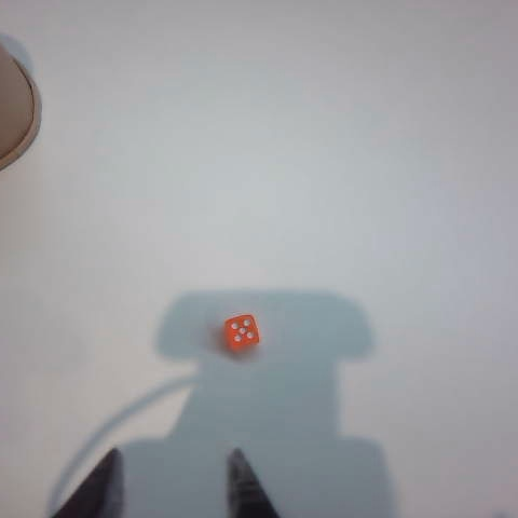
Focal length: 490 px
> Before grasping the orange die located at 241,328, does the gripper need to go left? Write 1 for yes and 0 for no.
0
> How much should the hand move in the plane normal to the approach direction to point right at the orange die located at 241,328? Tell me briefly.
Move 1.5 cm to the right and 4.2 cm down.
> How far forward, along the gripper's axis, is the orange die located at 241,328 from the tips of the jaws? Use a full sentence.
Measured along the approach axis, the fingertips are short of the orange die located at 241,328 by 8.7 cm.
